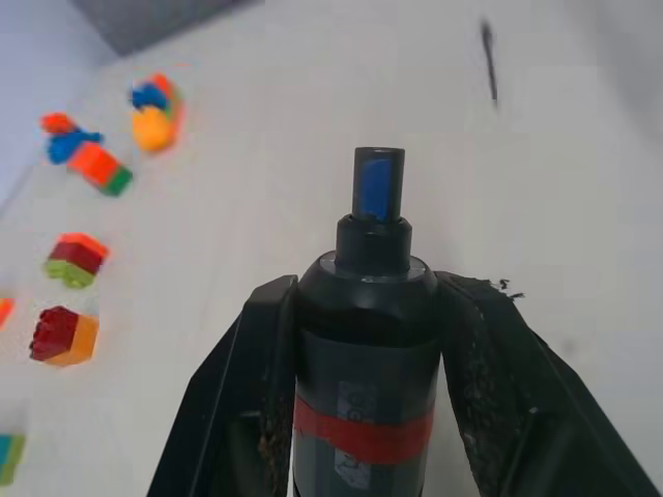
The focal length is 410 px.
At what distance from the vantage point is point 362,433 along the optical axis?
85 mm

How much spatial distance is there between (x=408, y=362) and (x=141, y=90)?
45.5cm

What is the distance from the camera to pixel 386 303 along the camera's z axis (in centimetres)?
8.1

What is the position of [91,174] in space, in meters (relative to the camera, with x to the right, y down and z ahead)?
(-0.241, -0.080, 0.410)

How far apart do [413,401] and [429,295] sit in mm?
23

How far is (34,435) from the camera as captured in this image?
295 millimetres

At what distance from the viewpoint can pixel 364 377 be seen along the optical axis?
0.270 feet

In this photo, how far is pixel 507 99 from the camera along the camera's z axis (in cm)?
27.0

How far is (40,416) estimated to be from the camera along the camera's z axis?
30.2 centimetres

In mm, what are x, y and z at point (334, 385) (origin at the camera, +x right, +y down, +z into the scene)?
(1, 28, 85)

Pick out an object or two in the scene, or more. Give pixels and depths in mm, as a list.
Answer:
- electric screwdriver (364,342): 81 mm

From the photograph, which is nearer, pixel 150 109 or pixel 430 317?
pixel 430 317

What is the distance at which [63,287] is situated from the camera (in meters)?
0.383

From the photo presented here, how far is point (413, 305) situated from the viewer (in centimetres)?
8.2

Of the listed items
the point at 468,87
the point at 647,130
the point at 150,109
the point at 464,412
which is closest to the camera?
the point at 464,412

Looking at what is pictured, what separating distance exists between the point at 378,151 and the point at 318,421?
5.9cm

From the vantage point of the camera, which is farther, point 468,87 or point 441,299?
point 468,87

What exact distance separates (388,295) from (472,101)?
0.246 meters
